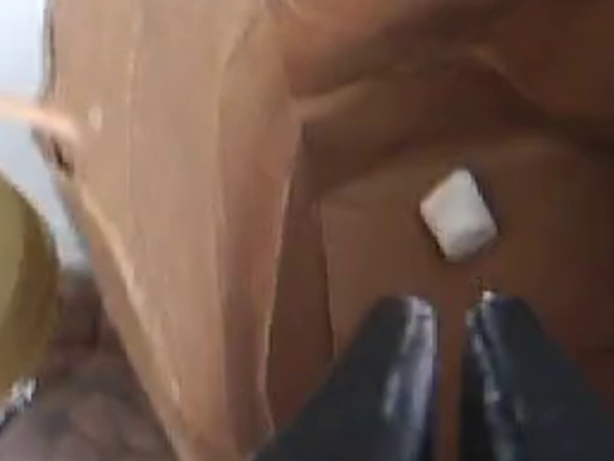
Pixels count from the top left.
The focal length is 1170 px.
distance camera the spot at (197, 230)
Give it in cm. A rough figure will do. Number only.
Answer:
30
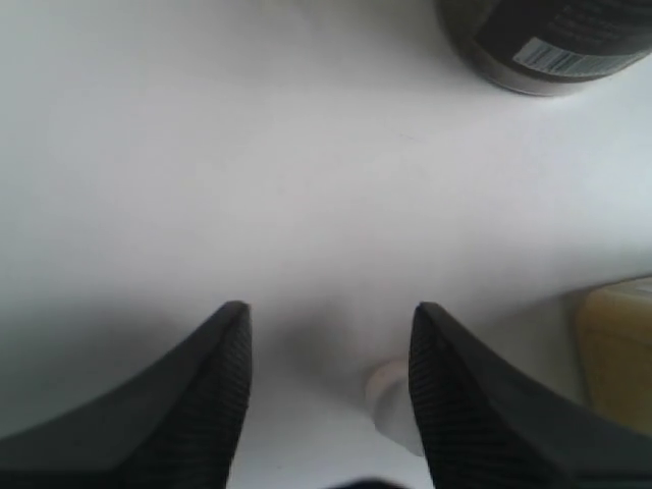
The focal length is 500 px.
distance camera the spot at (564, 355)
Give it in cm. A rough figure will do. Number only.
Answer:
16
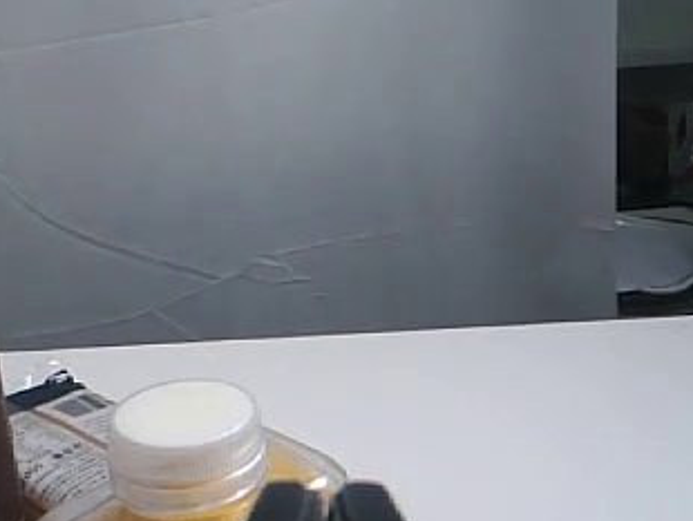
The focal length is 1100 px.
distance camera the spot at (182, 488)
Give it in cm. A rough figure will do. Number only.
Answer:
28
